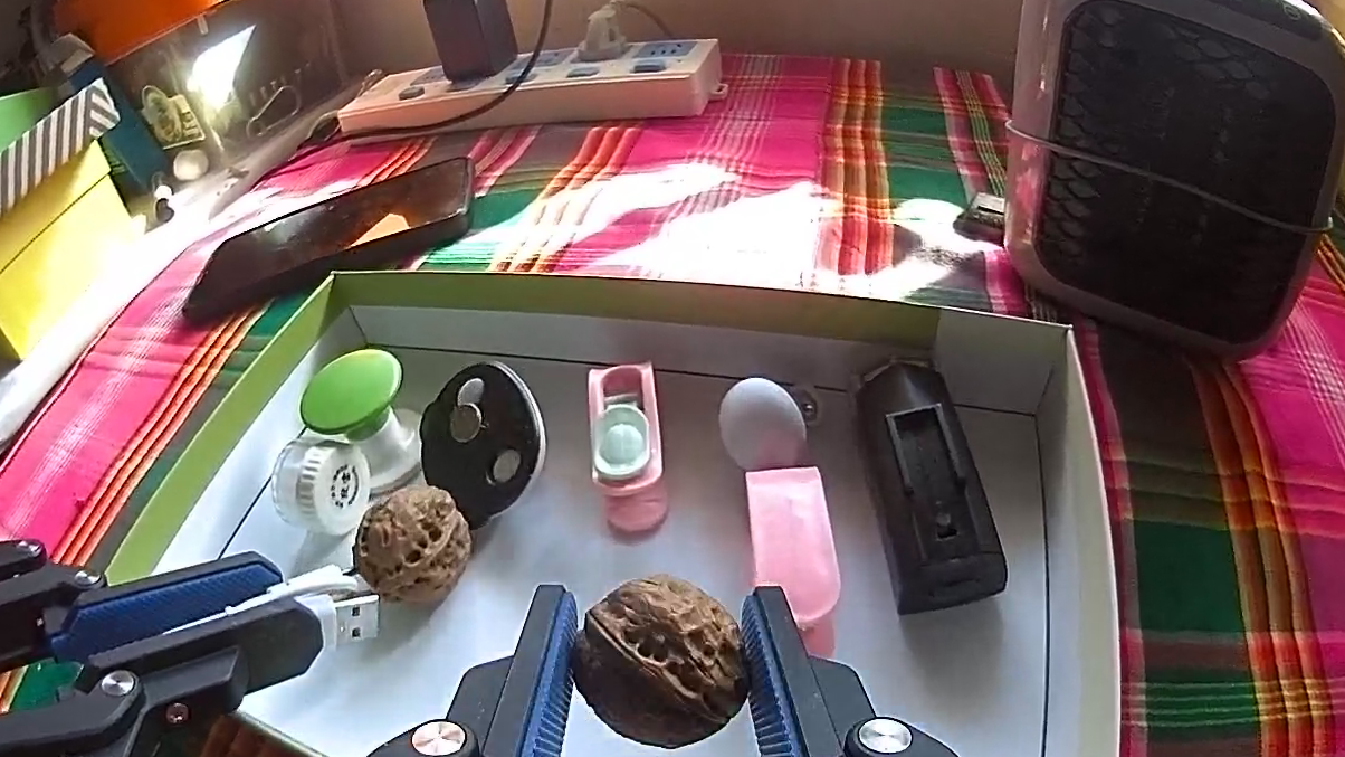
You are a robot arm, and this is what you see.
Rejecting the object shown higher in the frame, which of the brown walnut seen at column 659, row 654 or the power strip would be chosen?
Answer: The brown walnut
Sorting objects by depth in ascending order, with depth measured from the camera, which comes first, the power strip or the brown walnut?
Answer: The brown walnut
